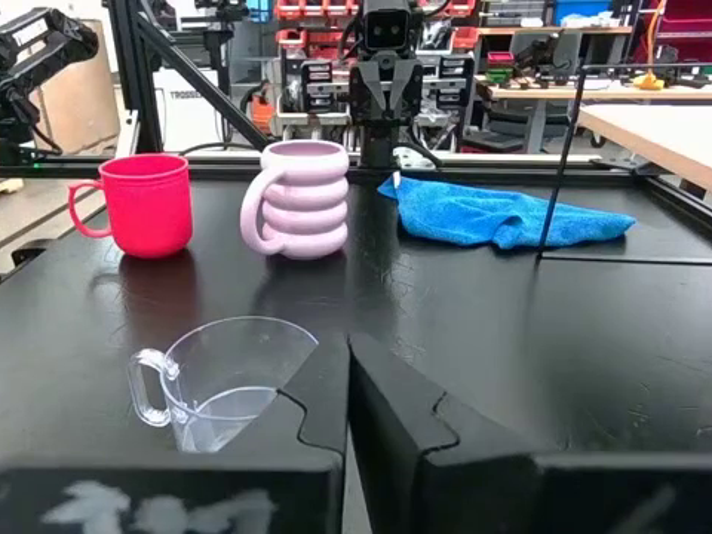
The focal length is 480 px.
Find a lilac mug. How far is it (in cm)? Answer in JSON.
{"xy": [300, 184], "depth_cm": 44.8}
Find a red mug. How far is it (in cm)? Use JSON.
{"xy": [144, 180], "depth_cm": 44.8}
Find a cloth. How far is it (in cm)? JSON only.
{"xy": [454, 214], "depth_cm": 54.4}
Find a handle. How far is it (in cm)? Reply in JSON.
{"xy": [85, 230], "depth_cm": 49.2}
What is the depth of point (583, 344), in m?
0.351
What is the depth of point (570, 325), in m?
0.375
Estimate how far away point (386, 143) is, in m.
0.697
